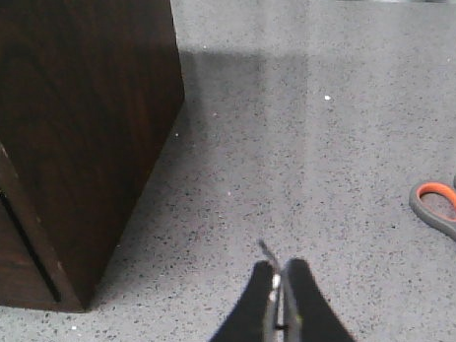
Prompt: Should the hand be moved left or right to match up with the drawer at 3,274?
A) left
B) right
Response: A)

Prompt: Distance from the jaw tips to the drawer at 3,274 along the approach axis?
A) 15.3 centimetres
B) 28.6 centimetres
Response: A)

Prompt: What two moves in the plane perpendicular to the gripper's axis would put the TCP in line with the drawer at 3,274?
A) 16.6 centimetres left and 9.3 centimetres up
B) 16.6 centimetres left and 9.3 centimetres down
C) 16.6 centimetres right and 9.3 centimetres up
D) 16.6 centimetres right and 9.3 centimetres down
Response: B)

